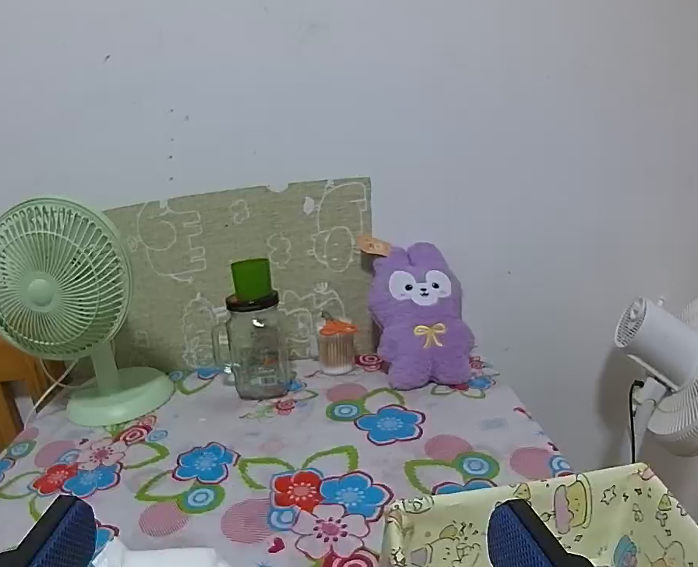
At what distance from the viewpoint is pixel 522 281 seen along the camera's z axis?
2.556ft

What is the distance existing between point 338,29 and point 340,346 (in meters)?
0.488

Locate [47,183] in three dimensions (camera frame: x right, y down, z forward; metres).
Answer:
(-0.485, -0.187, 0.671)

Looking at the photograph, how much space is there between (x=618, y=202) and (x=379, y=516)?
0.693 m

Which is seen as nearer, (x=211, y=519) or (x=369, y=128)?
(x=211, y=519)

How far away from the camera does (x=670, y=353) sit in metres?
0.632

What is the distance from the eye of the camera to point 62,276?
48.9cm

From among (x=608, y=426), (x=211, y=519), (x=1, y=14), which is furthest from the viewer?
(x=608, y=426)

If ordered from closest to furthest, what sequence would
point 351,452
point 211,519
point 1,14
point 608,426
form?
point 211,519 < point 351,452 < point 1,14 < point 608,426

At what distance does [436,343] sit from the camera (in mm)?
633

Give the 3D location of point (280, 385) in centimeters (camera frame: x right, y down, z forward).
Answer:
(-9.3, 13.8, 63.9)

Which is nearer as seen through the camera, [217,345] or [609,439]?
[217,345]

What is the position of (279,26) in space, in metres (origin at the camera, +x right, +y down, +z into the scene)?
(-0.093, -0.402, 0.661)

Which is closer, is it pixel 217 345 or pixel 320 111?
pixel 320 111

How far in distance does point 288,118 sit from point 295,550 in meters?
0.585

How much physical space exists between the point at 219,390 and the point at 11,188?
0.508 m

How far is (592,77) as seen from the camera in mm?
711

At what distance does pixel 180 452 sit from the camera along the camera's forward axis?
510 mm

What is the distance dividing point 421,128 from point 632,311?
0.444 meters

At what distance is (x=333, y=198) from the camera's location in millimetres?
728

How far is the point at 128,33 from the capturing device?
2.086ft

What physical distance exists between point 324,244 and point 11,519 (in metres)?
0.575

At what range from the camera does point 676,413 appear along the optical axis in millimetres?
629
